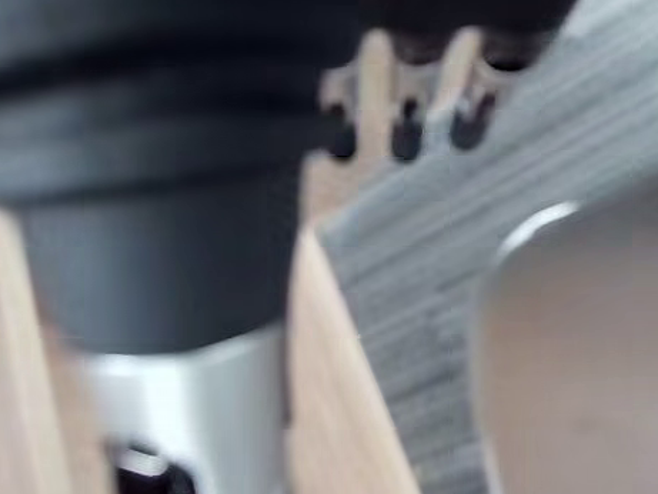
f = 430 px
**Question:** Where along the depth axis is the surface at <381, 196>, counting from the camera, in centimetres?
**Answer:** 65.9

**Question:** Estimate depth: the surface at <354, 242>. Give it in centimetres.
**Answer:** 67.4

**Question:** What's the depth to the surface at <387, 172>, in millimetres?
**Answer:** 657

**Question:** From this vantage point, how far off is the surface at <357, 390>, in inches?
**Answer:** 23.2

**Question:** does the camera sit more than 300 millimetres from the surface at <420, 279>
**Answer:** Yes.

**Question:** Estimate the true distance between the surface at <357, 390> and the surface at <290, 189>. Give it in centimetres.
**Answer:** 57.4

